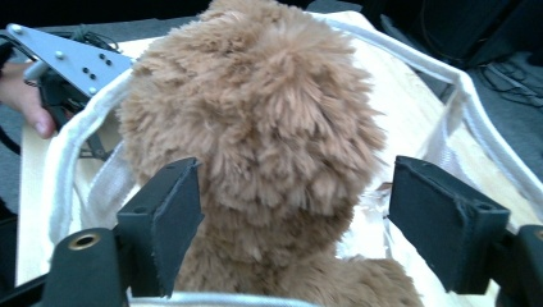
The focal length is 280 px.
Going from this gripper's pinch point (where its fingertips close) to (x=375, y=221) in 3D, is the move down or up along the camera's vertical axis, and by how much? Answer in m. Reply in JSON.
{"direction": "down", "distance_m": 0.077}

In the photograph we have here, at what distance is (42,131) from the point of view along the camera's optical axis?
0.288m

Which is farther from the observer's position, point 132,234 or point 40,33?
point 40,33

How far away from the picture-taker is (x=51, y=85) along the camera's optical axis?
275 millimetres

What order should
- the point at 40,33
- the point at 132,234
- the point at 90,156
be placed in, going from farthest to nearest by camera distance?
the point at 90,156 → the point at 40,33 → the point at 132,234

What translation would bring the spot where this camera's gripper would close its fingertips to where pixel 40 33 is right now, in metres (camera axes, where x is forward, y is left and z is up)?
(0.130, 0.211, 0.111)

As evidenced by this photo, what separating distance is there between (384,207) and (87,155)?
371 mm

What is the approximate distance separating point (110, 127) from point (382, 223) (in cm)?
36.3

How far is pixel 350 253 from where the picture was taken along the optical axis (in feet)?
1.034

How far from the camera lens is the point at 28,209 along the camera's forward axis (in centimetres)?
30.1

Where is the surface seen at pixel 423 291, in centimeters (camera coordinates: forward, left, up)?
(30.4, -16.7, -15.2)

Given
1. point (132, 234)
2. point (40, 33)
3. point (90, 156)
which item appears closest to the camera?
point (132, 234)

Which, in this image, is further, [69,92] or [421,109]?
[421,109]

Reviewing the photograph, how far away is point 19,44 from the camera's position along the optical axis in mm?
238

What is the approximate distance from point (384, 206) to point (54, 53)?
0.386 metres

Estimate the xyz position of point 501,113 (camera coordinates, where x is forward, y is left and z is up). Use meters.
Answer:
(1.550, -1.293, 0.225)

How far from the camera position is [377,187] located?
14.21 inches

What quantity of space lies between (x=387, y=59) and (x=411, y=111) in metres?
0.123

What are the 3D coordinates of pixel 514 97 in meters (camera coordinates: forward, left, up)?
(1.626, -1.430, 0.326)

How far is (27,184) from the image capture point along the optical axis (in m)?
0.315

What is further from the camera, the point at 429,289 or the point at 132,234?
the point at 429,289

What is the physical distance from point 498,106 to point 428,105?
1541 mm

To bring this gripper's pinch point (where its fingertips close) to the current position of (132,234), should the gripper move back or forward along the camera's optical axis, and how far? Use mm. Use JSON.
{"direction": "back", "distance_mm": 51}

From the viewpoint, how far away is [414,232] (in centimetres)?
8.3

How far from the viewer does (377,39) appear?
8.76 inches

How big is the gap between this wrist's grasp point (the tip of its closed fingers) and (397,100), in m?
0.405

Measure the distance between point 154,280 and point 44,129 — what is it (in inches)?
12.28
